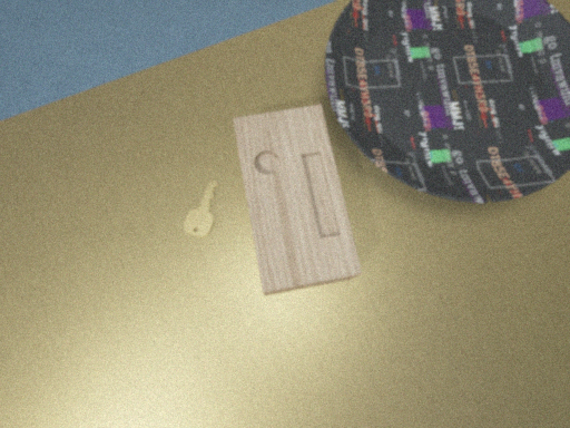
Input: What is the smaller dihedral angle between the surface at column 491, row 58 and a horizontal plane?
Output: 0°
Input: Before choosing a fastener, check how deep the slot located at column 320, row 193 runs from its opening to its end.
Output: 5mm
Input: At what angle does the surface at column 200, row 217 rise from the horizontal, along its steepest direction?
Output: 0°
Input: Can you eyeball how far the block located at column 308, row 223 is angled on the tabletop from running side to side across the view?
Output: 79°
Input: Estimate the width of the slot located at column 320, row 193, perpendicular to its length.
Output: 14mm
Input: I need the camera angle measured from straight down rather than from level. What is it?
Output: 15°
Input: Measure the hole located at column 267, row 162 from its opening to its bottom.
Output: 6mm
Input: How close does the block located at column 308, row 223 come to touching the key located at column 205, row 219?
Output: 22mm
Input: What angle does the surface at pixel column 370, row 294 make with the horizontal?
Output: 0°
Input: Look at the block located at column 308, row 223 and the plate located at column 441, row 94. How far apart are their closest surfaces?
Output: 16mm
